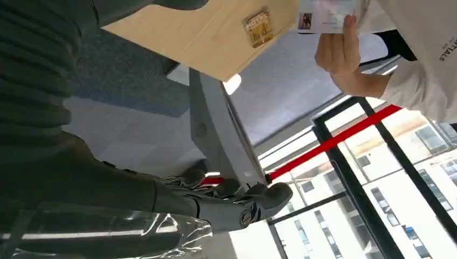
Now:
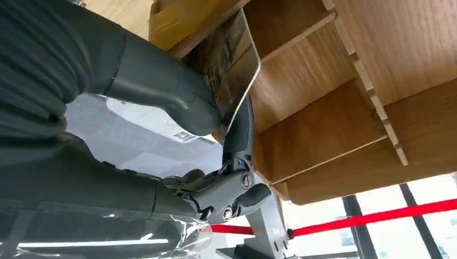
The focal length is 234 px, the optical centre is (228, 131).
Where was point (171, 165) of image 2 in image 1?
[146, 152]
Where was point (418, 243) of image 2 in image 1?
[397, 167]
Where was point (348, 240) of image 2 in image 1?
[336, 183]
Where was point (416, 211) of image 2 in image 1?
[374, 119]
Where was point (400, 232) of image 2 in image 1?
[380, 163]
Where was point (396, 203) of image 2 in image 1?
[372, 137]
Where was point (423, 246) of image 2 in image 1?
[401, 169]
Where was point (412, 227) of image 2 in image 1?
[389, 155]
